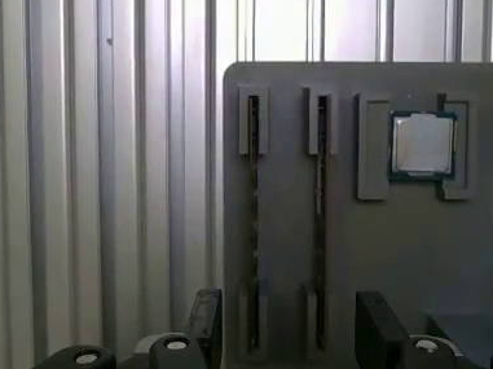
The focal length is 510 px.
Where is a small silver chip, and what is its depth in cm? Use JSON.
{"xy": [423, 135], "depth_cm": 27.3}
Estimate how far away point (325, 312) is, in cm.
27.7
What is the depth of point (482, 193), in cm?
28.7
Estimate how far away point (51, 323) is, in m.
0.29
